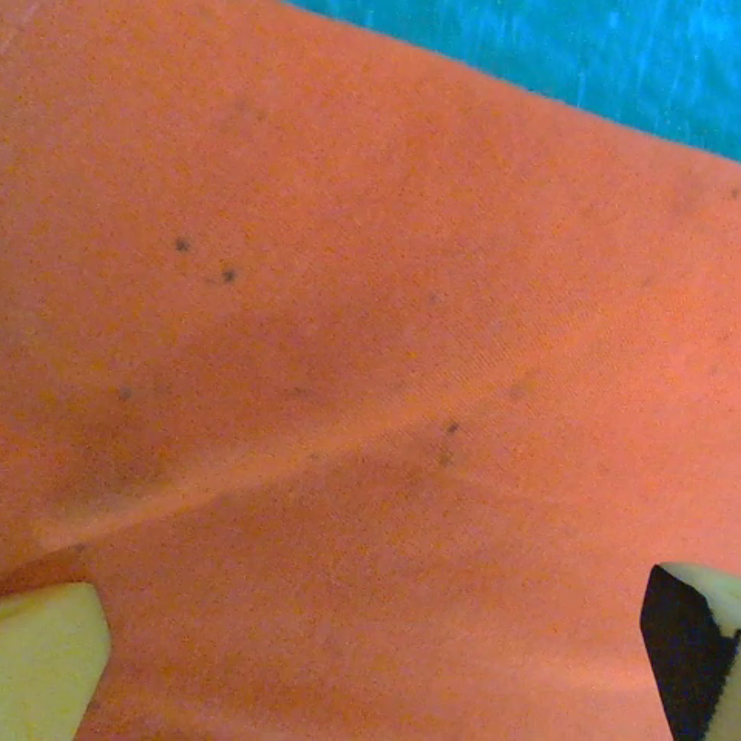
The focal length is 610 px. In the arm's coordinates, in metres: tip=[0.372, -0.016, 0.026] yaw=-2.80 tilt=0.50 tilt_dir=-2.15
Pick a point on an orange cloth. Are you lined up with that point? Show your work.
Orange cloth: at (294, 332)
Going straight down, the gripper lands at: (334, 556)
Error right in the picture ≈ -0.006 m
Error up in the picture ≈ 0.040 m
Picture right, in the arm's axes = (cos(yaw), sin(yaw)) = (cos(-2.80), sin(-2.80)) = (-0.942, -0.335)
Picture up, in the arm's axes = (-sin(yaw), cos(yaw)) = (0.335, -0.942)
Move = error right · picture right + error up · picture up = -0.006 · (-0.942, -0.335) + 0.040 · (0.335, -0.942) = (0.019, -0.036) m
New position = tip + move = (0.372, -0.016) + (0.019, -0.036) = (0.391, -0.052) m
Length of the move = √(0.019² + (-0.036)²) = 0.041 m
Lined up (within 0.02 m)? 0.041 ≥ 0.02, so no
